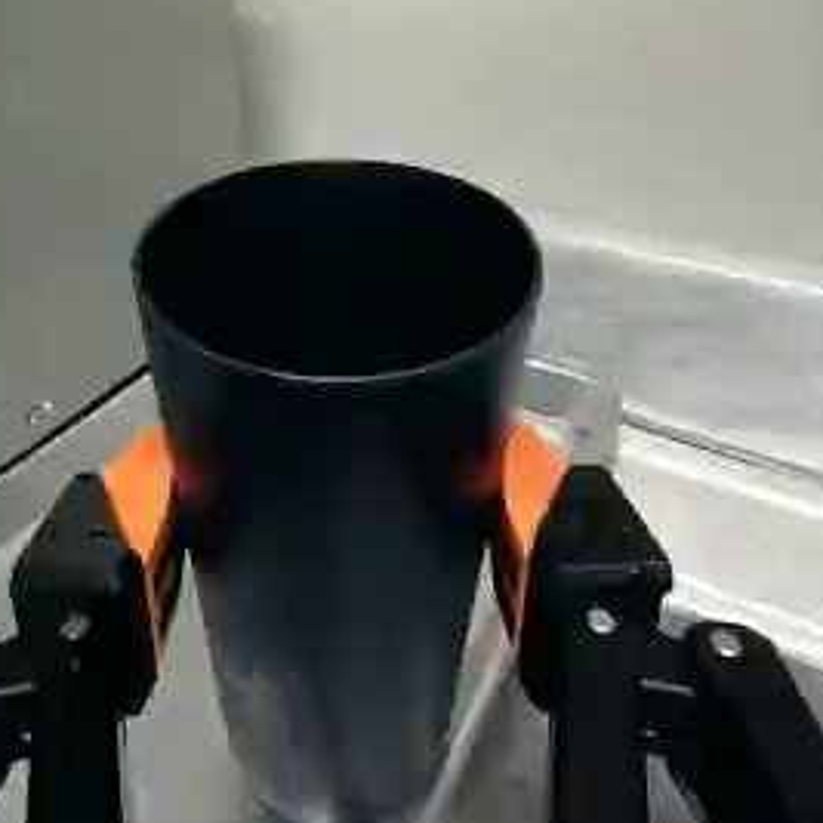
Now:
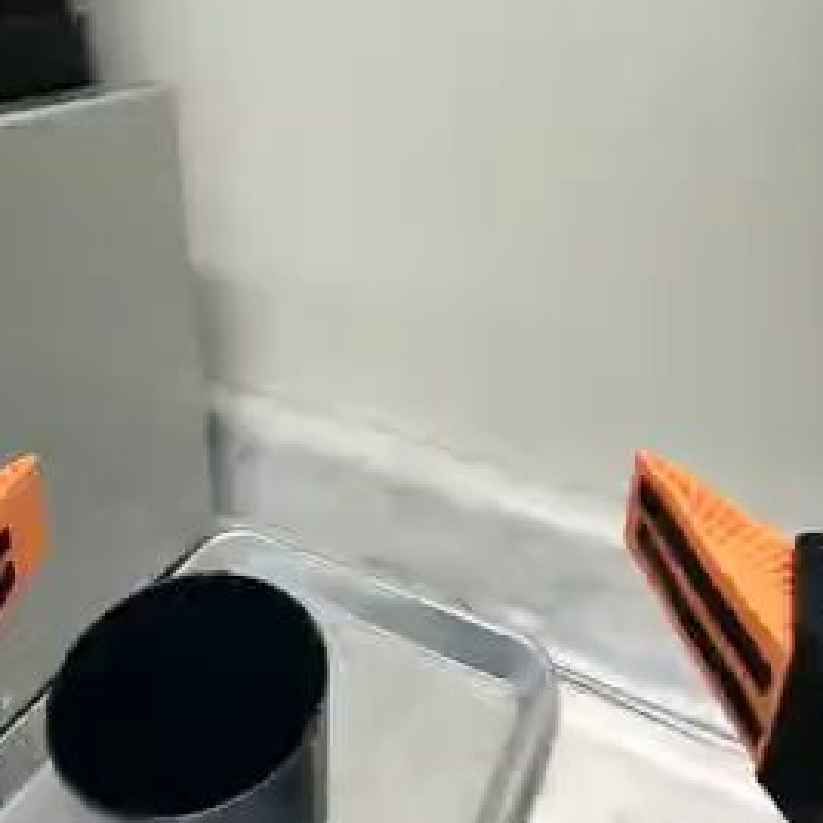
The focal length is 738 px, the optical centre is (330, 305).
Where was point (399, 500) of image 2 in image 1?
hidden
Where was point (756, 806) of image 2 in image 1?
out of view
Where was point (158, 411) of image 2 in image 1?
[195, 135]
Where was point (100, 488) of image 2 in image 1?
[136, 201]
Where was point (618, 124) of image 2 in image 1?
out of view
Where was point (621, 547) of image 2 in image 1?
[689, 274]
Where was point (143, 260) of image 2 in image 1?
out of view
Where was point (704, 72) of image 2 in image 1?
out of view
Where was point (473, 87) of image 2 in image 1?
out of view
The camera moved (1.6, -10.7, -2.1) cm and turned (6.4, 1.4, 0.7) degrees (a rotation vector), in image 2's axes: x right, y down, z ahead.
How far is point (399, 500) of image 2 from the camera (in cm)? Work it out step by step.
Same point in image 1: hidden, so can't triangulate
Depth ≈ 46.6 cm
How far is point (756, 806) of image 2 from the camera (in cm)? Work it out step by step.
Same point in image 1: out of view, so can't triangulate
Depth ≈ 35.4 cm
